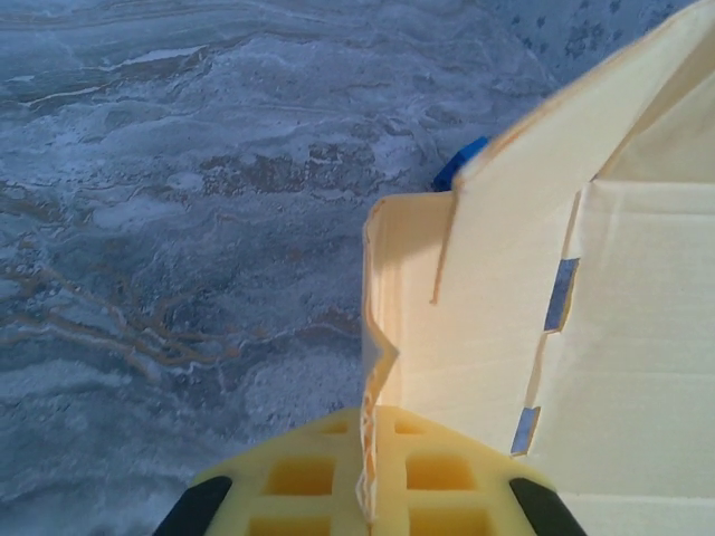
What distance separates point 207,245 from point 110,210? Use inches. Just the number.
2
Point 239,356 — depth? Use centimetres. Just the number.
19
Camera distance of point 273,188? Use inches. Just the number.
10
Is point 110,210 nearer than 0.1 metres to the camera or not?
No.
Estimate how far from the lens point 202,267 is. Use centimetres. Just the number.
20
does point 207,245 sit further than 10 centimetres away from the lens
Yes.
